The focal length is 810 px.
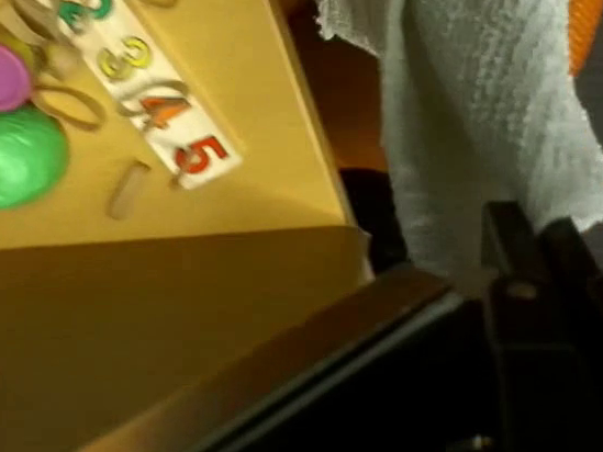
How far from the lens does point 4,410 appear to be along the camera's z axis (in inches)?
20.94

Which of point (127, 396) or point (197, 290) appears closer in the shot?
point (127, 396)

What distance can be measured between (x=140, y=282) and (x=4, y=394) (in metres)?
0.13

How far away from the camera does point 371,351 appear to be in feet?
0.35

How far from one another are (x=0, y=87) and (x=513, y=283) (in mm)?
519

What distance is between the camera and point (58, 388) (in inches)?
21.27

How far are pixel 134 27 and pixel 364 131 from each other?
0.21 meters

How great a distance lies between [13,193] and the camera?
601 mm

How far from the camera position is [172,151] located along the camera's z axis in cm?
62.9

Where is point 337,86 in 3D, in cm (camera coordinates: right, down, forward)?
(3.2, -12.3, 70.1)

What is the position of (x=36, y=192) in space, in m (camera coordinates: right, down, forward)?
(-0.192, -0.026, 0.618)

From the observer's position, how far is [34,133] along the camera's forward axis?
0.60 m

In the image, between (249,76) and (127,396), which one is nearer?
(127,396)

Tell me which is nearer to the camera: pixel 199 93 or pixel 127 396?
pixel 127 396

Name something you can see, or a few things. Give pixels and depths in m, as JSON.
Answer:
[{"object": "green ball", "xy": [7, 159], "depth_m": 0.586}, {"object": "number board", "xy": [124, 47], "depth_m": 0.589}]

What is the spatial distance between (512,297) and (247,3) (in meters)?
0.48

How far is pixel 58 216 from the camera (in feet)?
2.26

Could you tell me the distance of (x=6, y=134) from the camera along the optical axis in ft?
1.92
